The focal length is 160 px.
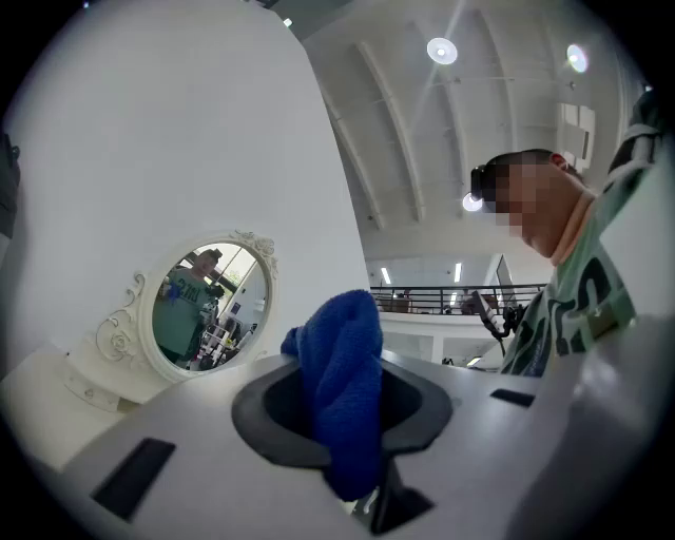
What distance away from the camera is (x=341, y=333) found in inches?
3.07

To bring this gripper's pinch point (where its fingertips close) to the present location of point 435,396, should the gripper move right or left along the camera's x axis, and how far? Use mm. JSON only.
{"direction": "right", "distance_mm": 31}

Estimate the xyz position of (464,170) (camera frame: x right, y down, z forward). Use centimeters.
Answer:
(356.0, -276.9, 332.7)

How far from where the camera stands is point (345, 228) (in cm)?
149.4

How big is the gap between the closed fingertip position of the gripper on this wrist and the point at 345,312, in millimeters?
41

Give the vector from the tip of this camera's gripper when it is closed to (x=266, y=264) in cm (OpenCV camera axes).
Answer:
(-34.5, -7.7, 61.2)

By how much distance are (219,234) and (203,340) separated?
427mm

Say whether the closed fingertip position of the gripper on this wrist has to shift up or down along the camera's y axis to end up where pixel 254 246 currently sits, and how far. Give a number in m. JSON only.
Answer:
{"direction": "up", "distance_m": 0.156}

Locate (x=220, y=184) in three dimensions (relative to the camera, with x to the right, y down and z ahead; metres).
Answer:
(-0.493, -0.362, 0.541)

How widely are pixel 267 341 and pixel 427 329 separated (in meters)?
3.61

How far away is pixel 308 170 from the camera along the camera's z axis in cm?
103.7

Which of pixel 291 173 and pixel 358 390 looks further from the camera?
pixel 291 173

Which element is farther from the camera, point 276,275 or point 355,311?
point 276,275

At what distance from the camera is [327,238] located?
1.22 meters

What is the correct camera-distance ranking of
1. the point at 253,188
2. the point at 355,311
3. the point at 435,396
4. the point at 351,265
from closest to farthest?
1. the point at 435,396
2. the point at 355,311
3. the point at 253,188
4. the point at 351,265

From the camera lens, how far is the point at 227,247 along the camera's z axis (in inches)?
23.77

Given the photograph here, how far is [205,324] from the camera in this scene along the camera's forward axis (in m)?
0.51

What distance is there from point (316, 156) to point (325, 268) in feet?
2.99

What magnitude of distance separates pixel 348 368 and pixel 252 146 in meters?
1.00

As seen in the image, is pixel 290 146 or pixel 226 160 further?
pixel 290 146

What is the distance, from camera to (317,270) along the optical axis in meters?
1.09

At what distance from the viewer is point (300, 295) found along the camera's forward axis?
3.030 ft

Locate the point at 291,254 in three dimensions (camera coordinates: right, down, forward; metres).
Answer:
(-0.260, -0.082, 0.887)

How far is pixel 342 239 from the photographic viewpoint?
142.6cm

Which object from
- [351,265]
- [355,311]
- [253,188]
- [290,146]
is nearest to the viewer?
[355,311]

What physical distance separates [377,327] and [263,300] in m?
0.79

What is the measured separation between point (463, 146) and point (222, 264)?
5.51 m
